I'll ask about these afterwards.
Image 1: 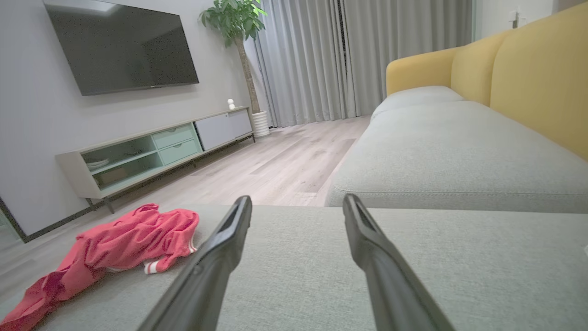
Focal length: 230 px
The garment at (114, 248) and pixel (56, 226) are 7 feet apart.
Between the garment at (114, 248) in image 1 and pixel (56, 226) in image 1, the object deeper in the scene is pixel (56, 226) in image 1.
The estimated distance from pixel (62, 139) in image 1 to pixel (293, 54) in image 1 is 10 feet.
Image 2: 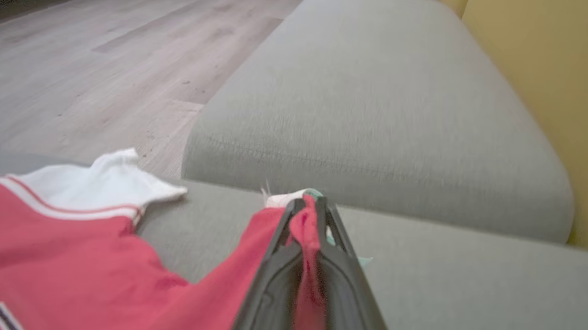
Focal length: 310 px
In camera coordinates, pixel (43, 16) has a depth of 6 feet.
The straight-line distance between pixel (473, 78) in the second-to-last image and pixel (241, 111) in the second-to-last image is 8 feet.
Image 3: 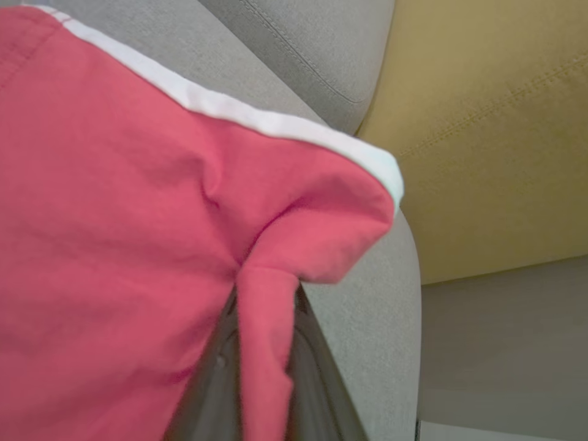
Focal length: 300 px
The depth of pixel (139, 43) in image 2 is 5 feet.
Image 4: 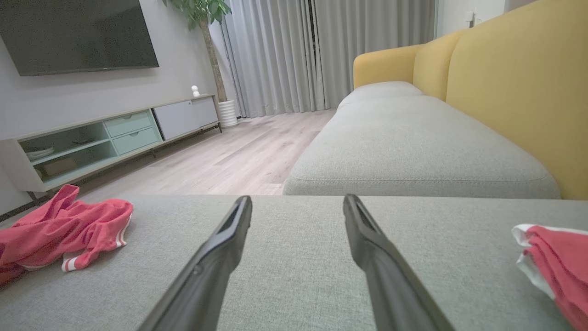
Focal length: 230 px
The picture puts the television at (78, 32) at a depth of 6 feet.
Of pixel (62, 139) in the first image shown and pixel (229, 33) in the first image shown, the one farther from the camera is pixel (229, 33) in the first image shown.
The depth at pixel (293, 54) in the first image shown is 11 feet.
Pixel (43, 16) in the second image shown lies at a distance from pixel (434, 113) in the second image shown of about 8 feet.
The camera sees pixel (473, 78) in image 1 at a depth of 4 feet.
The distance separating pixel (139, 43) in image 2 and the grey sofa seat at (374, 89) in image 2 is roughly 5 feet.
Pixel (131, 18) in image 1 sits 6 feet from the camera.
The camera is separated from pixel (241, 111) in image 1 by 9 feet.
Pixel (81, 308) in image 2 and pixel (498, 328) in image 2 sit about 1 foot from each other.
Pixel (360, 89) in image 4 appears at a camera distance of 7 feet.
